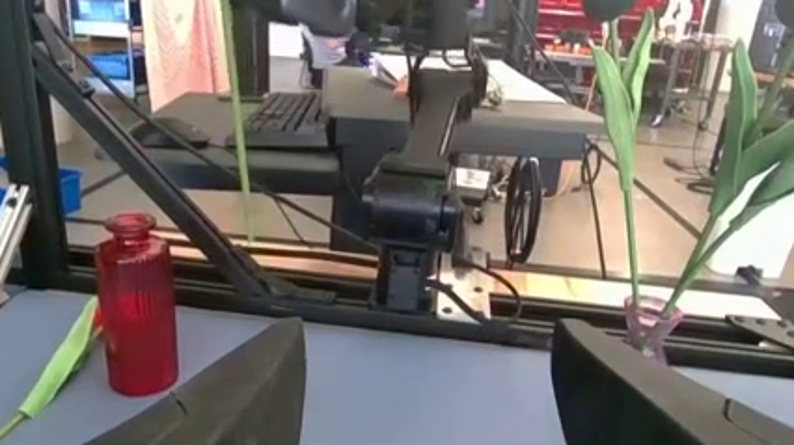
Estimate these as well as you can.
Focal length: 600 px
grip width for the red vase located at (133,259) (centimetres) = 5.2
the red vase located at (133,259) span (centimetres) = 13.9
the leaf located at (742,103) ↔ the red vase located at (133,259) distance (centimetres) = 38.7
